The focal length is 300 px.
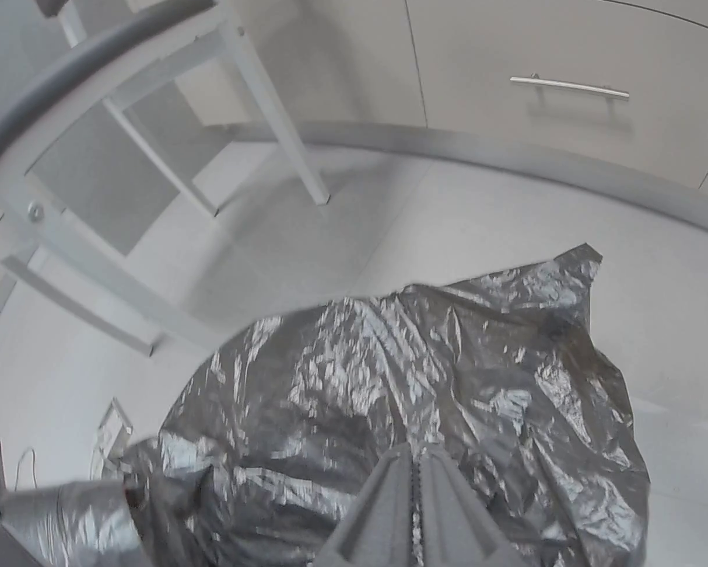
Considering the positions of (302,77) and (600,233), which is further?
(302,77)

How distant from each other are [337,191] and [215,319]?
0.366 metres

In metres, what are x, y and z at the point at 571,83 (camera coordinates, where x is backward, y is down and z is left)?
(-0.273, -0.257, -0.261)

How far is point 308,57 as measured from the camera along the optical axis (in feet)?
1.620

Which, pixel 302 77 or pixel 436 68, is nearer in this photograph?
pixel 436 68

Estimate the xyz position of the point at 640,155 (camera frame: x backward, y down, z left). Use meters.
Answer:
(-0.284, -0.186, -0.389)

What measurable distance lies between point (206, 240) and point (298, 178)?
0.276 metres

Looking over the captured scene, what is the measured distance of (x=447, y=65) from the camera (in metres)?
0.371

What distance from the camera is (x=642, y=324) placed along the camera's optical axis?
297mm

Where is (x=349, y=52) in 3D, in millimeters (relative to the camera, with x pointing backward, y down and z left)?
(-440, -389, 21)

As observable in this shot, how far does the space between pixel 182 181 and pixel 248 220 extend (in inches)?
7.91

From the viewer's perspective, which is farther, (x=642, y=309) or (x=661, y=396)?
(x=642, y=309)

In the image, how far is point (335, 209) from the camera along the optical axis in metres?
0.623

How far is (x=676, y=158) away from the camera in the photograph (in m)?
0.245

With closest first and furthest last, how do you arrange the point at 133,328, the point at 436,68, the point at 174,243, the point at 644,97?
1. the point at 644,97
2. the point at 436,68
3. the point at 133,328
4. the point at 174,243

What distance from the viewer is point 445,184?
1.836 ft

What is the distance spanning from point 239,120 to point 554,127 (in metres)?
0.794

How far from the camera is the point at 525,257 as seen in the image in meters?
0.421

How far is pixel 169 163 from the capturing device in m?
0.634

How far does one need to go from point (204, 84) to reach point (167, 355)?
69.7 cm

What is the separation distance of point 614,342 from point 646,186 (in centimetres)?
29.2

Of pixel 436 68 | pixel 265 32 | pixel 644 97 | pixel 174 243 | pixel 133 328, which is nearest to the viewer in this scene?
pixel 644 97

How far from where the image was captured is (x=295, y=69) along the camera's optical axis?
0.536m
